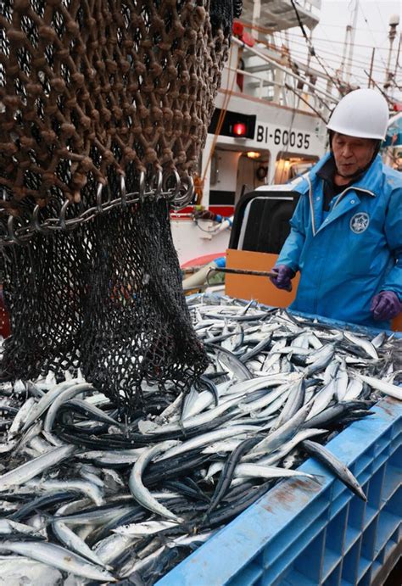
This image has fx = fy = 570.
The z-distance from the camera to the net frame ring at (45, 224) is 146.2 cm.
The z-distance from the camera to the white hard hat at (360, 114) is 218.2 cm.
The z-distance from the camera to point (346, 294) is 230.0 cm.
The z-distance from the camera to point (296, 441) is 163.1 cm.
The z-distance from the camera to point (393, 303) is 215.6 cm.
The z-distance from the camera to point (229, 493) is 155.9 cm.
